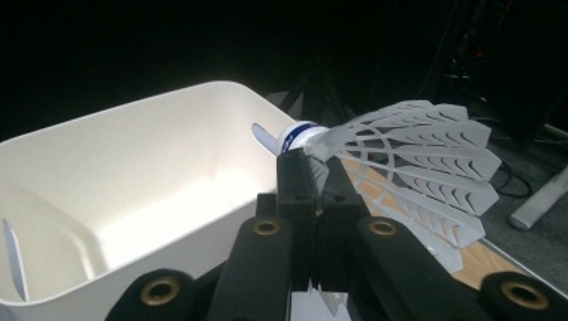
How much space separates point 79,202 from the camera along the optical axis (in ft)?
1.150

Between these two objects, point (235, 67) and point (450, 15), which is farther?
point (235, 67)

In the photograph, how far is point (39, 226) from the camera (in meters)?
0.312

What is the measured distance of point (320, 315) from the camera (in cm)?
32.7

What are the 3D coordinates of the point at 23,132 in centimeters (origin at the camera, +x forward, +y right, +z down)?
(104.5, -87.0, -9.5)

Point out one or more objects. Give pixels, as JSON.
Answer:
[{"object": "white plastic shuttlecock", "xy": [405, 156]}]

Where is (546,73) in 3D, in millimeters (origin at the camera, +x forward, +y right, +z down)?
(1329, 1051, -348)

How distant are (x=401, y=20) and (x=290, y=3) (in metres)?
0.454

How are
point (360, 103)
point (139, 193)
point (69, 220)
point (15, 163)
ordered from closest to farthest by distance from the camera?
point (15, 163)
point (69, 220)
point (139, 193)
point (360, 103)

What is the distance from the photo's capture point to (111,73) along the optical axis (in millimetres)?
1107

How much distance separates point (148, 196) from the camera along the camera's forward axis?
405 millimetres

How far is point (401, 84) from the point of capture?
1.395m

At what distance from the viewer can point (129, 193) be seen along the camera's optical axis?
38.5 centimetres

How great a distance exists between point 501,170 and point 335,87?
2.805 feet

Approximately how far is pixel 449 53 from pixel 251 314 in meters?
1.449

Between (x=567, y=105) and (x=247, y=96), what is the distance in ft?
6.303

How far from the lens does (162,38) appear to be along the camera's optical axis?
3.738 feet
